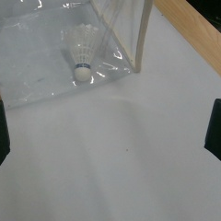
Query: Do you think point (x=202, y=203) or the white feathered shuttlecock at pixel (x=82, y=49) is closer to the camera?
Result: Point (x=202, y=203), by the look of it.
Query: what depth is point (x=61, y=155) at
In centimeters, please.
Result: It's roughly 26.0 cm from the lens.
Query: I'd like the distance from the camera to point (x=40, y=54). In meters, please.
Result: It's about 0.337 m away.
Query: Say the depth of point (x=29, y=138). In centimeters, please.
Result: The camera is 26.6 cm from point (x=29, y=138).
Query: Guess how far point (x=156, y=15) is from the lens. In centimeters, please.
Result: Looks like 41.5 cm.
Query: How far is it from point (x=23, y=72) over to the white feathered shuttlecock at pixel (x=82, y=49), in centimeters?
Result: approx 10.9 cm
